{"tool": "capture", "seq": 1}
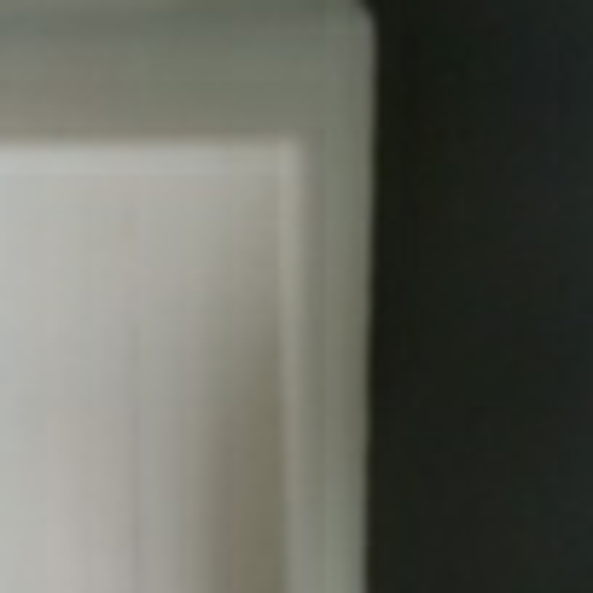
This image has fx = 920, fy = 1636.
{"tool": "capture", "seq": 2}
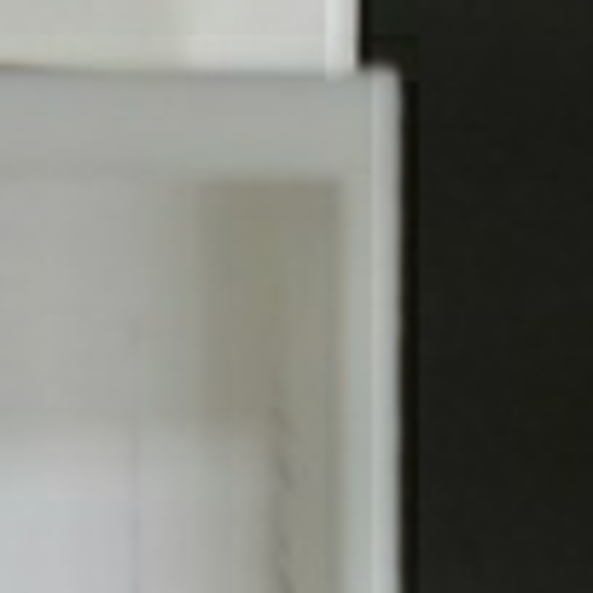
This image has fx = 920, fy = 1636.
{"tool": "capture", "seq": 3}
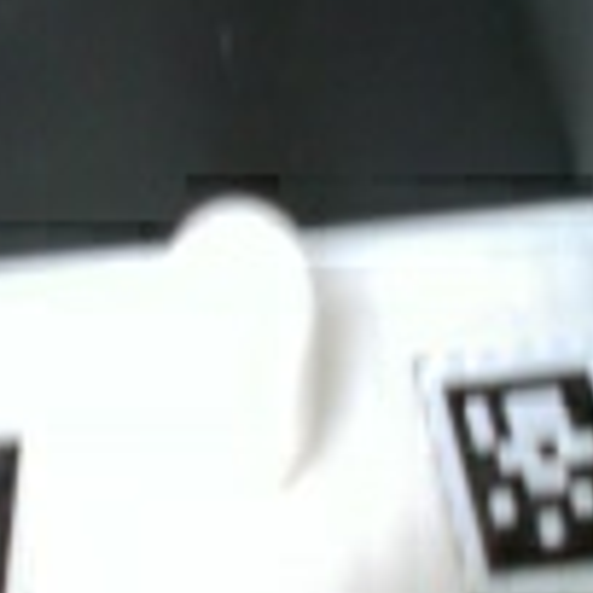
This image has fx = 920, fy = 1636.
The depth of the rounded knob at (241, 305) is 107 mm.
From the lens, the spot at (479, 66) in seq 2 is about 197 mm away.
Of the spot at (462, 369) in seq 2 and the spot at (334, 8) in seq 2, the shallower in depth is the spot at (334, 8) in seq 2.
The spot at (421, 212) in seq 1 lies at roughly 184 mm from the camera.
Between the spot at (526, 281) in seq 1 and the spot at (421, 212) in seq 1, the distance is 23 mm.
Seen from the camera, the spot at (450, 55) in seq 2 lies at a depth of 195 mm.
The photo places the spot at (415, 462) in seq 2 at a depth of 199 mm.
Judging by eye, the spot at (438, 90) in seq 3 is 133 mm from the camera.
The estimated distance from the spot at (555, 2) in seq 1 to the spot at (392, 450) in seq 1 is 59 mm.
